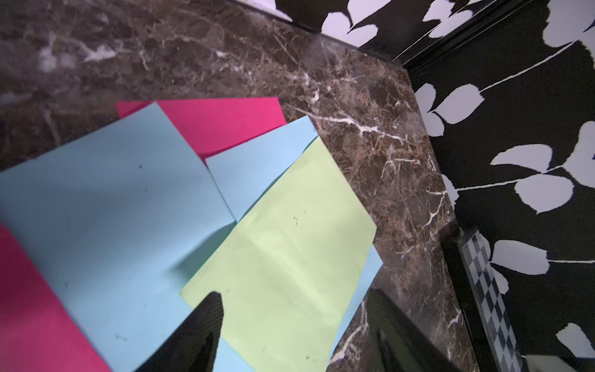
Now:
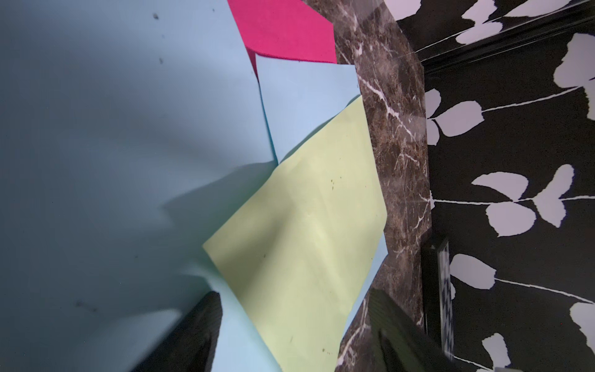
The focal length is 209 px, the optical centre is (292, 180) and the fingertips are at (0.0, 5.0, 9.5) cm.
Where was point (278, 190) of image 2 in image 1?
[239, 241]
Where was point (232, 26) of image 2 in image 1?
[185, 146]
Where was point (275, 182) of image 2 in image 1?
[235, 236]
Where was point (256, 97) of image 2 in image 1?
[211, 185]
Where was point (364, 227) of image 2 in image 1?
[342, 246]
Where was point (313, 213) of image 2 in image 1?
[278, 248]
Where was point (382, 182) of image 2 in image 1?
[366, 194]
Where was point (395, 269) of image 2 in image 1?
[402, 269]
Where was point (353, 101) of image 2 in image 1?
[310, 144]
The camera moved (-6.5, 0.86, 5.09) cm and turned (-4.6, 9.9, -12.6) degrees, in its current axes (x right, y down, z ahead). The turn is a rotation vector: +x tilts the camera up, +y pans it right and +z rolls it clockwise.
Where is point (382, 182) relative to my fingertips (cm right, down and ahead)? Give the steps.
Same point in image 1: (366, 194)
Lens distortion: small
Without the rotation = (366, 194) rotated by (4.6, -9.9, 12.6) degrees = (325, 188)
Parallax in x = 325 - 382 = -57 px
Pixels from centre = 325 - 292 = 33 px
Depth = (focal length * move right - pixels from centre * move ahead) / parallax = (209 * (-6.5) - 33 * 5.09) / (-57) = (-1358.5 - 167.97) / (-57) = -1526.47 / (-57) = 26.8 cm
Right of the camera ~ 11.7 cm
Down from the camera ~ 0.3 cm
From the fingertips = (right, down, depth) - fingertips = (11.7, 0.3, 26.8) - (0.0, 5.0, 9.5) = (11.7, -4.7, 17.3) cm
Would closing now pinch that exact spot? no
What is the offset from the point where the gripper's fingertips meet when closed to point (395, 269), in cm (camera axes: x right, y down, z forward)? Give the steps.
Same point in image 1: (402, 269)
Lens distortion: small
Without the rotation = (402, 269) rotated by (4.6, -9.9, 12.6) degrees = (339, 261)
Parallax in x = 339 - 395 = -56 px
Pixels from centre = 339 - 292 = 47 px
Depth = (focal length * move right - pixels from centre * move ahead) / parallax = (209 * (-6.5) - 47 * 5.09) / (-56) = (-1358.5 - 239.23) / (-56) = -1597.73 / (-56) = 28.5 cm
Right of the camera ~ 14.2 cm
Down from the camera ~ 11.4 cm
From the fingertips = (right, down, depth) - fingertips = (14.2, 11.4, 28.5) - (0.0, 5.0, 9.5) = (14.2, 6.4, 19.0) cm
Would closing now pinch that exact spot? no
